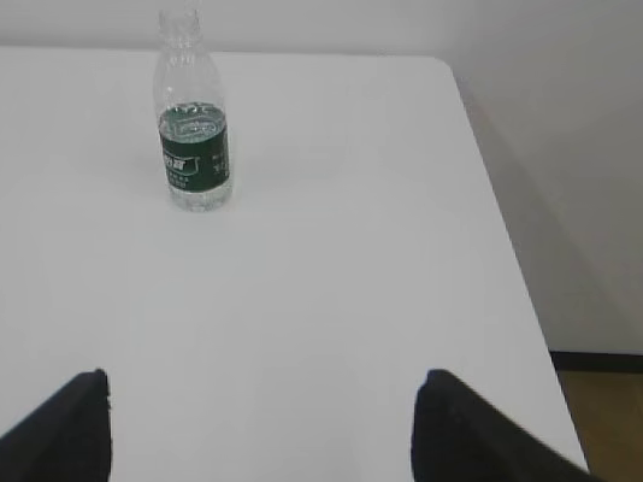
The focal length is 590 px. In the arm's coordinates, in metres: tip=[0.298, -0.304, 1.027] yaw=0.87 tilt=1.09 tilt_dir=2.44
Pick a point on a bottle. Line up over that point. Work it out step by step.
Bottle: at (193, 131)
Spot straight below the gripper: below the picture
Gap right in the picture ≈ -0.044 m
Gap up in the picture ≈ 0.328 m
Picture right, in the arm's axes = (cos(yaw), sin(yaw)) = (cos(0.87), sin(0.87)) = (0.645, 0.764)
Picture up, in the arm's axes = (-sin(yaw), cos(yaw)) = (-0.764, 0.645)
Move = gap right × picture right + gap up × picture up = -0.044 × (0.645, 0.764) + 0.328 × (-0.764, 0.645) = (-0.279, 0.178) m
Goal = tip + move = (0.298, -0.304) + (-0.279, 0.178) = (0.019, -0.126) m
Distance to move = √((-0.279)² + 0.178²) = 0.331 m
Already lined up (within 0.02 m)? 0.331 ≥ 0.02, so no
